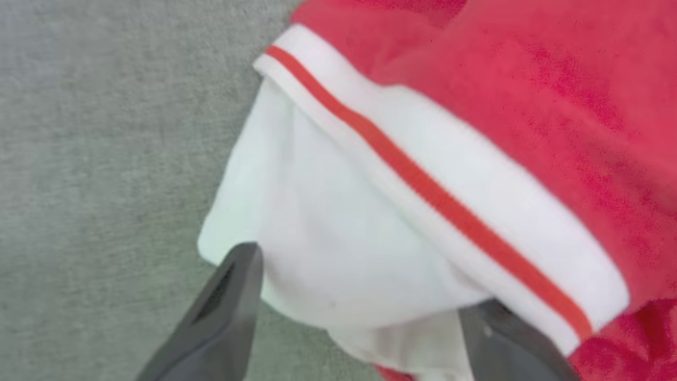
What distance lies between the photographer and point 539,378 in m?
0.07

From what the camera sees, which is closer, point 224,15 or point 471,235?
point 471,235

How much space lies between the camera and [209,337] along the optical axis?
0.08 meters

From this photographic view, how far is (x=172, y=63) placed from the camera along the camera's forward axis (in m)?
0.14

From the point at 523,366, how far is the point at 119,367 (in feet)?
0.38

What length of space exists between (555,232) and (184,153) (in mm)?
101

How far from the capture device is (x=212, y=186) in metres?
0.14

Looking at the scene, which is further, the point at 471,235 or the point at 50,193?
the point at 50,193

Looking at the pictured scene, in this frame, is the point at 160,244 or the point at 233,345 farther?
the point at 160,244

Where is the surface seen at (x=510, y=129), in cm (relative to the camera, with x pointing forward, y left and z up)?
(8.6, -3.2, 1.1)

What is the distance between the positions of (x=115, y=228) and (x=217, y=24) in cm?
6.6

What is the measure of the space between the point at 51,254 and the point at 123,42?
0.07m

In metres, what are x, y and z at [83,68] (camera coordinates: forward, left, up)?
(0.140, 0.075, 0.036)

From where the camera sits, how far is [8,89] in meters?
0.14

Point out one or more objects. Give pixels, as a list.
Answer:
- garment [664, 83]

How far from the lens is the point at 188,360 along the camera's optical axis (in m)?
0.07

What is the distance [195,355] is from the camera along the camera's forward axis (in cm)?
7.4

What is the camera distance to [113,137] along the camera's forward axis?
0.14m
